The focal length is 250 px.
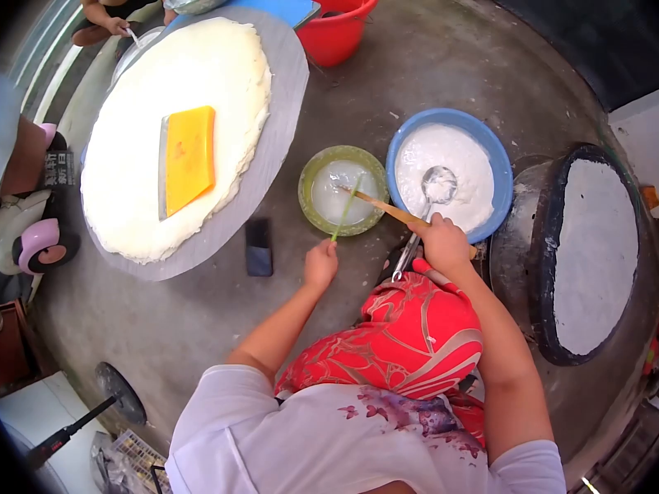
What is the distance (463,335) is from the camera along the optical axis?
0.771 ft

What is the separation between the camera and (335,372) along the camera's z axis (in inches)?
13.62

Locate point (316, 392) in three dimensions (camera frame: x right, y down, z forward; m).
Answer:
(-0.017, 0.170, 0.261)

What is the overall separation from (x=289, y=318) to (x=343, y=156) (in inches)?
16.61

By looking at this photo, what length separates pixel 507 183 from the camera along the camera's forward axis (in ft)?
1.731

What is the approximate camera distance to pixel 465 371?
23.7cm

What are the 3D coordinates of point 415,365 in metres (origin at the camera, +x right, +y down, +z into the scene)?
(0.093, 0.134, 0.250)

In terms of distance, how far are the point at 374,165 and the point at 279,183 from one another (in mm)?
261

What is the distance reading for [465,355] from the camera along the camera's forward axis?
9.07 inches

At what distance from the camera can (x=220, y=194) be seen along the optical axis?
33.8 centimetres

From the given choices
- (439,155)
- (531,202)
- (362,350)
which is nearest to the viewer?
(362,350)

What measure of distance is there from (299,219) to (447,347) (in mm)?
528

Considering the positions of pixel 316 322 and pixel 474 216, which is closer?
pixel 474 216

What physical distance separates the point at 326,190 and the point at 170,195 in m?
0.407

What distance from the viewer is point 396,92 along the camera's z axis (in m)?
0.658

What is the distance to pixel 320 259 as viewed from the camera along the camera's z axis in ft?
1.641

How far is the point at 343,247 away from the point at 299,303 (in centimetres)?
27.5

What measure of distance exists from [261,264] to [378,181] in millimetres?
394

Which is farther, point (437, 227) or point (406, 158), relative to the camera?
point (406, 158)

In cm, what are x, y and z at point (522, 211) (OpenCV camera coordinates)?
(47.1, -8.1, 48.4)

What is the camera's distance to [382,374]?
279 millimetres

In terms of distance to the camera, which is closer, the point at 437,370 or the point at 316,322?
the point at 437,370

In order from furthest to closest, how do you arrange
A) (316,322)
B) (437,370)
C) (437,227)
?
(316,322), (437,227), (437,370)
